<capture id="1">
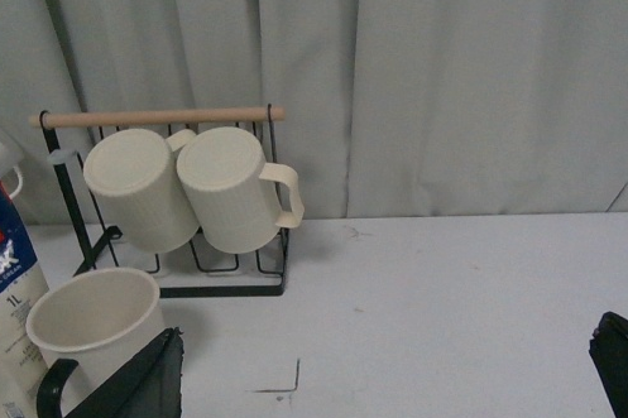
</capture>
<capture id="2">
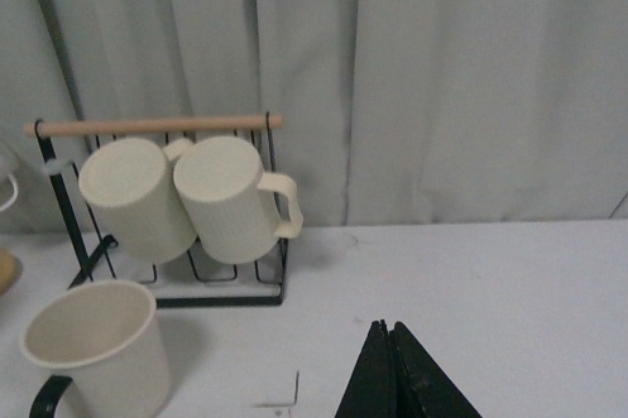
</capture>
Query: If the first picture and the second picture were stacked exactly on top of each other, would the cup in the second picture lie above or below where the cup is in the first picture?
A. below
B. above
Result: A. below
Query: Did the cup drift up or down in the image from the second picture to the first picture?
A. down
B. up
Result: B. up
